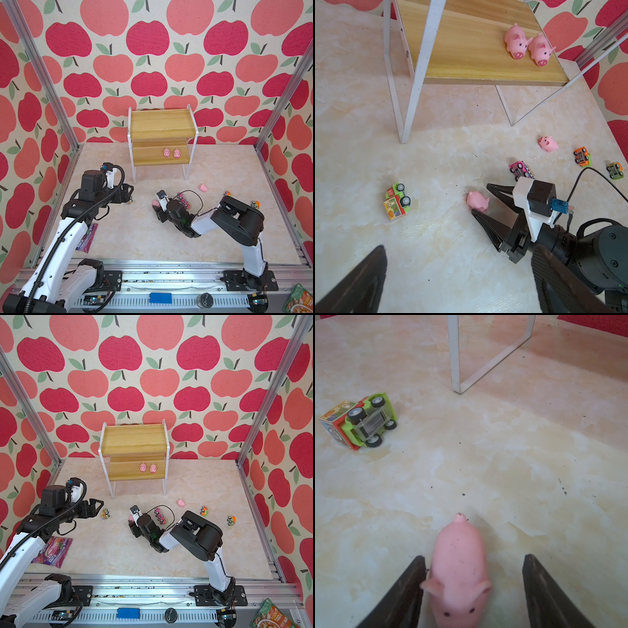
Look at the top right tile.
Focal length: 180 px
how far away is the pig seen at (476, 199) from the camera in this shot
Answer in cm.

Maybe 33.3 centimetres.

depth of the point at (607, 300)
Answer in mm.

It's about 215 millimetres away.

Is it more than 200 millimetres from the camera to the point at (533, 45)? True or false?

true

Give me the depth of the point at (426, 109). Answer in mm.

Approximately 374 millimetres.

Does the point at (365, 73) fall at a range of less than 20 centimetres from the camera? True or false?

false

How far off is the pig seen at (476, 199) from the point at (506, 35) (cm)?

Approximately 26.8 centimetres.

